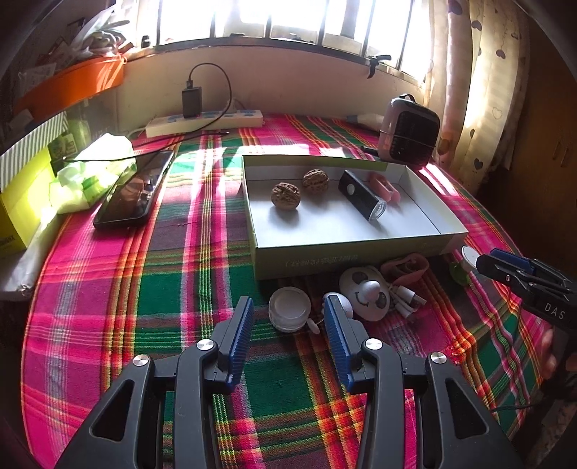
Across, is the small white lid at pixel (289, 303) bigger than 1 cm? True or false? True
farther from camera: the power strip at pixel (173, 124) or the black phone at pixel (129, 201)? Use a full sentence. Given the power strip at pixel (173, 124) and the black phone at pixel (129, 201), the farther one from the lens is the power strip.
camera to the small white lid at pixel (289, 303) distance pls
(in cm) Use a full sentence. The estimated depth of the small white lid at pixel (289, 303) from the camera is 14.0 cm.
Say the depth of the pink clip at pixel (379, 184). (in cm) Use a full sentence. The pink clip at pixel (379, 184) is at a depth of 26.8 cm.
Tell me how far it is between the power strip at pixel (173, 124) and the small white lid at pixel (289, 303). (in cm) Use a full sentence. The straight-line distance between the power strip at pixel (173, 124) and the small white lid at pixel (289, 303) is 43.3 cm.
